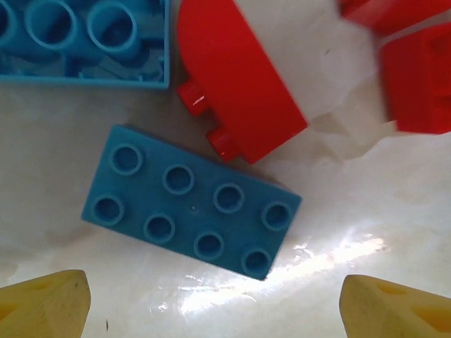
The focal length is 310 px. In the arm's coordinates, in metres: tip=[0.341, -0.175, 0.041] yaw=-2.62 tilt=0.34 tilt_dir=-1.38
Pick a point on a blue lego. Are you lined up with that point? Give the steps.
Blue lego: pixel (68, 31)
Spot straight below the gripper: (213, 278)
Offset right in the image ≈ -0.041 m
Offset up in the image ≈ 0.075 m
Image right, in the arm's axes = (cos(yaw), sin(yaw)) = (cos(-2.62), sin(-2.62)) = (-0.867, -0.498)
Image up, in the arm's axes = (-sin(yaw), cos(yaw)) = (0.498, -0.867)
Move = offset right × image right + offset up × image up = -0.041 × (-0.867, -0.498) + 0.075 × (0.498, -0.867) = (0.073, -0.045) m
New position = tip + move = (0.341, -0.175) + (0.073, -0.045) = (0.414, -0.220) m
Length of the move = √(0.073² + (-0.045)²) = 0.086 m
Lined up (within 0.02 m)? 0.086 ≥ 0.02, so no
